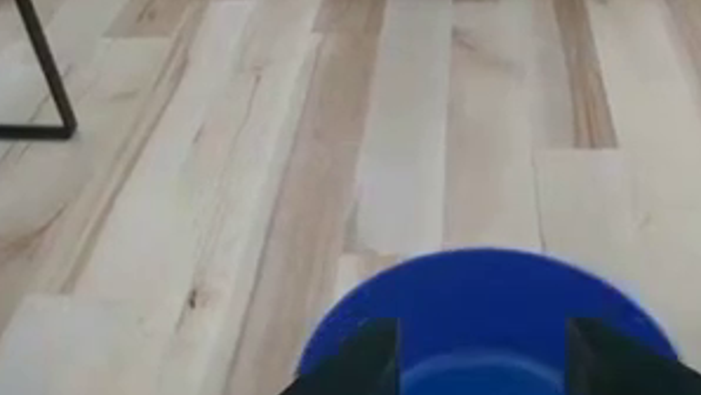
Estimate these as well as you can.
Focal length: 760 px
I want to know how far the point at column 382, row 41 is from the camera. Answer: Looks like 48.0 cm.
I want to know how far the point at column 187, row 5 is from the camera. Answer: The point at column 187, row 5 sits about 53.5 cm away.
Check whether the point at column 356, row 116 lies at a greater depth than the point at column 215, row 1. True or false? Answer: False.
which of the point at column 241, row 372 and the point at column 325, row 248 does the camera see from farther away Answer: The point at column 325, row 248.
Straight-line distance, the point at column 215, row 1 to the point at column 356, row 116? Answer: I get 17.7 cm.
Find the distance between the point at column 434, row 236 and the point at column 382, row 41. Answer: Somewhere around 17.9 cm.
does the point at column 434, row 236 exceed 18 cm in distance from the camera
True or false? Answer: True.
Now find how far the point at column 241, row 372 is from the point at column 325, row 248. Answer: Around 7.3 cm.
